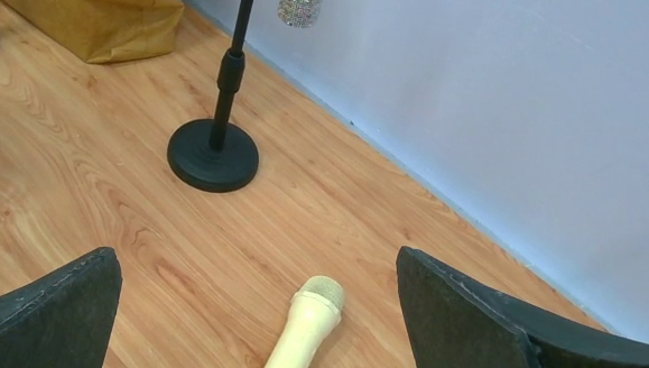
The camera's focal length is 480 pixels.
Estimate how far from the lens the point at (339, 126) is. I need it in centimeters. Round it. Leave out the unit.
68
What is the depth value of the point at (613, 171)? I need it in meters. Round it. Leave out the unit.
0.55
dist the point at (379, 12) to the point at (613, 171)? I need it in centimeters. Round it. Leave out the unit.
32
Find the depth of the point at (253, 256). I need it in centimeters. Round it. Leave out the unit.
50
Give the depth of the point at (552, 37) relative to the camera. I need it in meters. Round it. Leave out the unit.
0.53
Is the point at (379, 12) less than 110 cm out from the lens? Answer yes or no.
Yes.
